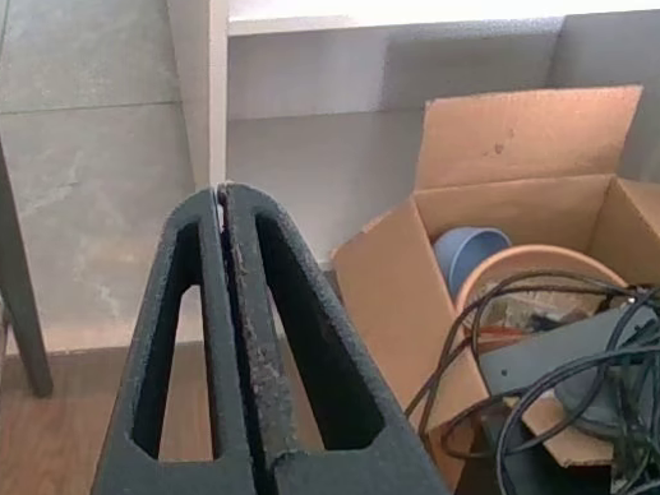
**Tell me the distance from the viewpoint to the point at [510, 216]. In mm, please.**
1064 millimetres.

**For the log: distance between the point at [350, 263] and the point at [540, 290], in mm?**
220 millimetres.

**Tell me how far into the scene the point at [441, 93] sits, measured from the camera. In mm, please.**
1346 millimetres.

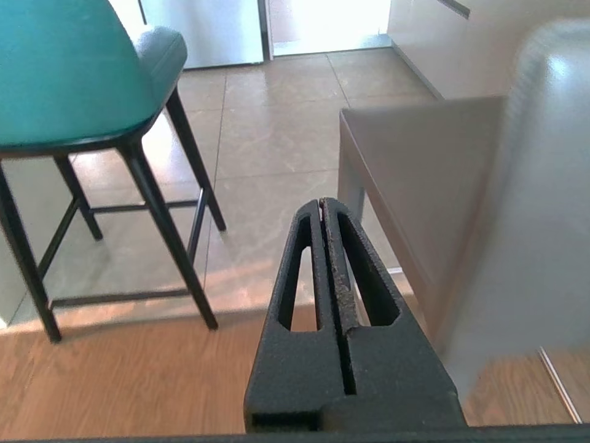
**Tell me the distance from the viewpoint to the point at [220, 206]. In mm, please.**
1375 millimetres.

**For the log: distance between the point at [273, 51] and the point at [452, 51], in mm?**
1186 millimetres.

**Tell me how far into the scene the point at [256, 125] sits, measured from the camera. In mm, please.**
1808 millimetres.

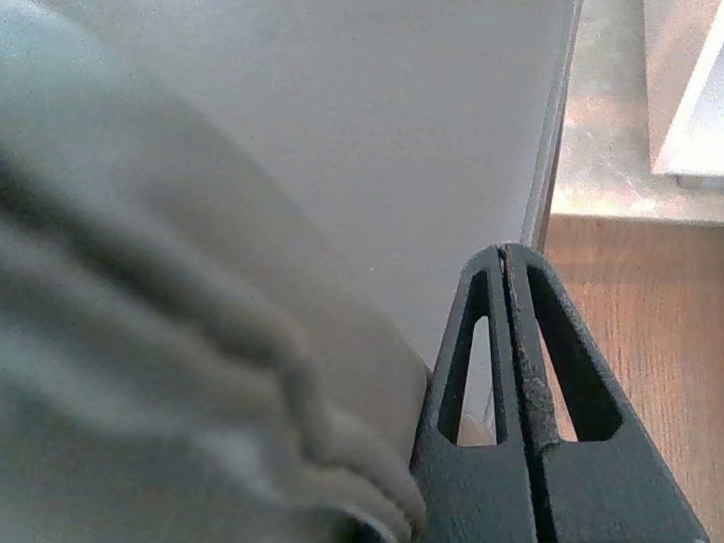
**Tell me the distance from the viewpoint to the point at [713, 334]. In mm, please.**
765 millimetres.

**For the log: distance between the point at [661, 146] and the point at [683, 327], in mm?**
255 millimetres.

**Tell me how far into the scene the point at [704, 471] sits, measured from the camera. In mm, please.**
697 millimetres.

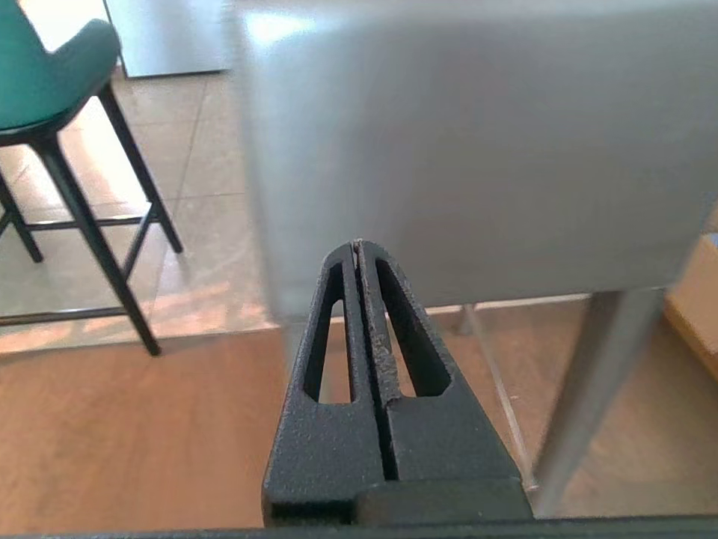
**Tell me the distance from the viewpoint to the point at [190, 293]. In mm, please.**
1211 millimetres.

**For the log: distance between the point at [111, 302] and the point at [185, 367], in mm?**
311 millimetres.

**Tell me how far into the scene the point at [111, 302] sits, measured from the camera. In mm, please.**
1177 millimetres.

